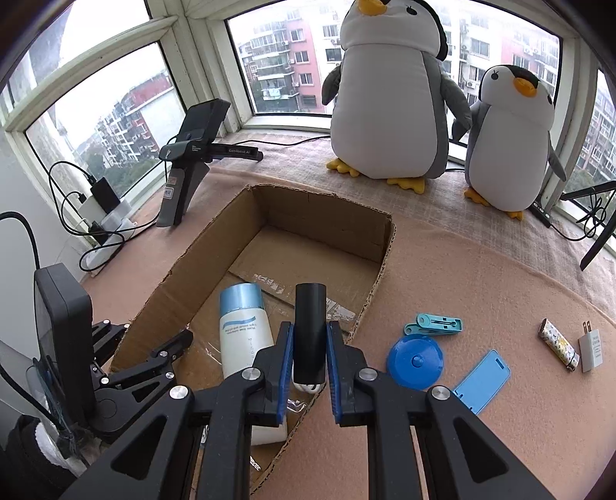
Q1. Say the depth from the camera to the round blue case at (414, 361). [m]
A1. 0.170 metres from the camera.

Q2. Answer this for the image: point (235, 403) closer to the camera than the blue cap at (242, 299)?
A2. yes

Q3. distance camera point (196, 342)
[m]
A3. 0.219 metres, roughly.

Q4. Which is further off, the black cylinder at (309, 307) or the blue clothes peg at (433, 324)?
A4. Farther: the blue clothes peg

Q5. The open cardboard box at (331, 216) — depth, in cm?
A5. Around 22.9 centimetres.

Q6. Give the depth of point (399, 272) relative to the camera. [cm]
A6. I'd estimate 23.3 centimetres.

